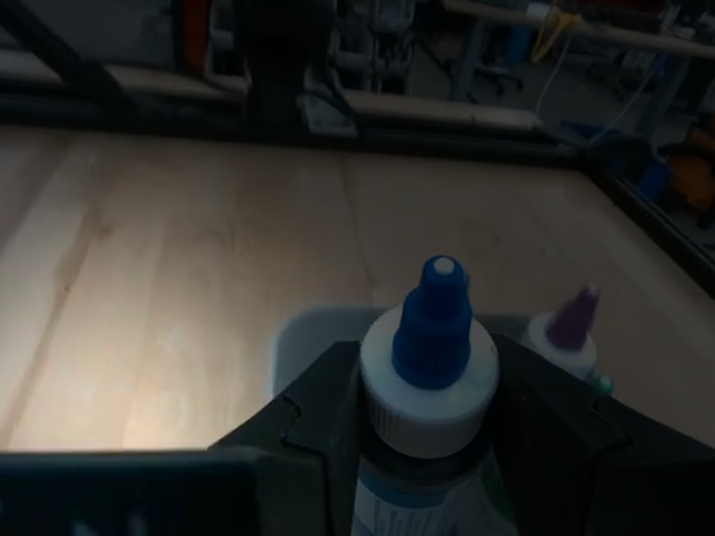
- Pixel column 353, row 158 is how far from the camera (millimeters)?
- Estimated at 494 mm.
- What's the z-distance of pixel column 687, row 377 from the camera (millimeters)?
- About 320 mm.
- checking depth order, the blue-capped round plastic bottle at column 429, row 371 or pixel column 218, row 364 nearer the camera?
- The blue-capped round plastic bottle at column 429, row 371 is the nearer one.
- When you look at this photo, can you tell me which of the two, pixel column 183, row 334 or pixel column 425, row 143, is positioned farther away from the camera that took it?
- Pixel column 425, row 143, I'd say.
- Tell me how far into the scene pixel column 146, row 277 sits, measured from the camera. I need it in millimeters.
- Roughly 315 mm.
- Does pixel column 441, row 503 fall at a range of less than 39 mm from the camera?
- nope
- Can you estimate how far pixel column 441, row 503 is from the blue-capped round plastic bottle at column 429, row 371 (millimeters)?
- Somewhere around 35 mm.
